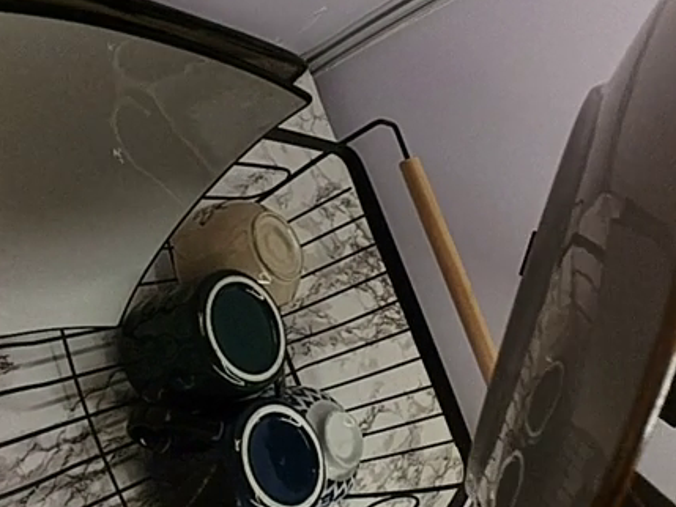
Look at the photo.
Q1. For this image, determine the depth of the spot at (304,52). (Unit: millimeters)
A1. 804 mm or so.

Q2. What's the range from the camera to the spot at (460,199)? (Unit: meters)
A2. Roughly 0.759 m from the viewpoint.

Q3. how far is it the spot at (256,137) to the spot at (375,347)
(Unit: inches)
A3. 17.5 in or so.

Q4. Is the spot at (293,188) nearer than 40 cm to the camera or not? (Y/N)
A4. N

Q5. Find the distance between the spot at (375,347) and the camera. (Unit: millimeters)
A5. Somewhere near 664 mm.

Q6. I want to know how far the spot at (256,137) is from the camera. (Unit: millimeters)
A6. About 267 mm from the camera.

